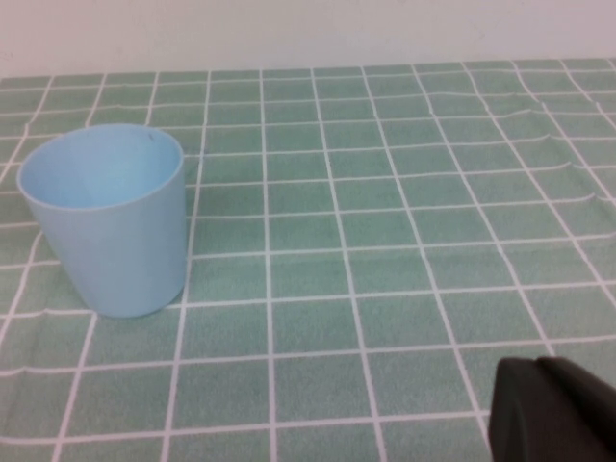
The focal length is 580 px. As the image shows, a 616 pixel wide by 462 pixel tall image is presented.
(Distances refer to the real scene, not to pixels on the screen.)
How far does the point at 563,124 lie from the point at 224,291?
0.327 metres

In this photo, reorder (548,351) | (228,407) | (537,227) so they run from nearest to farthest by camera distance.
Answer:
1. (228,407)
2. (548,351)
3. (537,227)

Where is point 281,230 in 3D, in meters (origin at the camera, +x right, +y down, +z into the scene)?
(-0.012, -0.005, 0.385)

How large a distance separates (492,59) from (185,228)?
400 millimetres

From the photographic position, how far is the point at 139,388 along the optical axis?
291mm

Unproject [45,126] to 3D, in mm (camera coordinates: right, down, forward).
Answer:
(-211, -93, 486)

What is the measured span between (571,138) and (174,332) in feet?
1.153

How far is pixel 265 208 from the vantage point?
40.4 cm

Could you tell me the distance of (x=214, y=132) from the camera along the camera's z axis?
0.480 m

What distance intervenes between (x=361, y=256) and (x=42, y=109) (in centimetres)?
32.1

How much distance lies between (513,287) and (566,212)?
9.1cm

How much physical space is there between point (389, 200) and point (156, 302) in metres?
0.179

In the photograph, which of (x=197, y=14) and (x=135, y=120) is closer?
(x=135, y=120)

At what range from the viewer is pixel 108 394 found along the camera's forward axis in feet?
0.946

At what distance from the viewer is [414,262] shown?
36.3 centimetres

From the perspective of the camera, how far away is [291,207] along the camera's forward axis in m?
0.405

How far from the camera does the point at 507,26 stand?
558mm

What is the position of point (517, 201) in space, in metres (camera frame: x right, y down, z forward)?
(0.152, -0.026, 0.410)

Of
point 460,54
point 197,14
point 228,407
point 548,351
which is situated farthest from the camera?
point 460,54

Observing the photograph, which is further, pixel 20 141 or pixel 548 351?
pixel 20 141

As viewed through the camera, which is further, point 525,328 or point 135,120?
point 135,120

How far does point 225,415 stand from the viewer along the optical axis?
27.9 cm

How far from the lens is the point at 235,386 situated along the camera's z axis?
291mm
